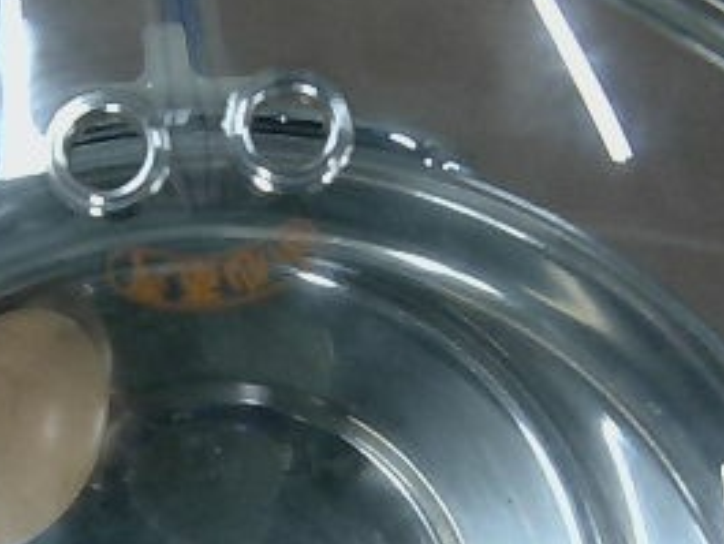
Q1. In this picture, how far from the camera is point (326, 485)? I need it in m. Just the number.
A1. 0.289

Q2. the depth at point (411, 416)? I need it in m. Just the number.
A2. 0.285

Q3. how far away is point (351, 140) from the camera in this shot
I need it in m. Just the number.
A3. 0.219

